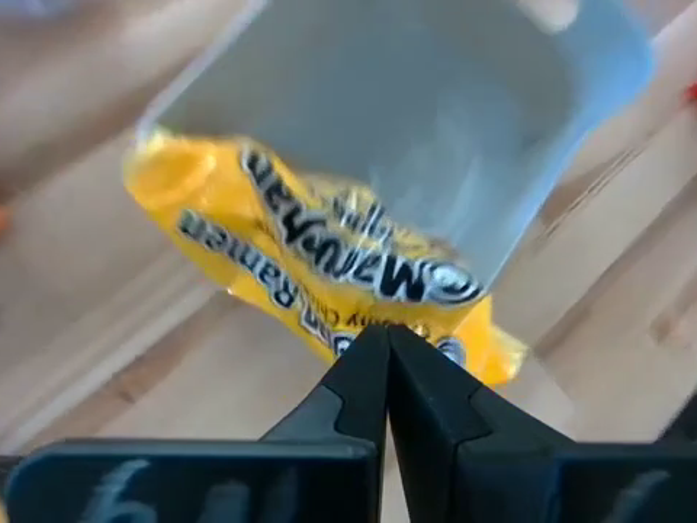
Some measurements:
The tub at (461,131) sits 267mm from the camera.
Looking at the surface at (48,192) and the surface at (321,105), what sits nearer the lens is the surface at (48,192).
The straight-line distance between the tub at (461,131) and the surface at (38,173) is 215mm.
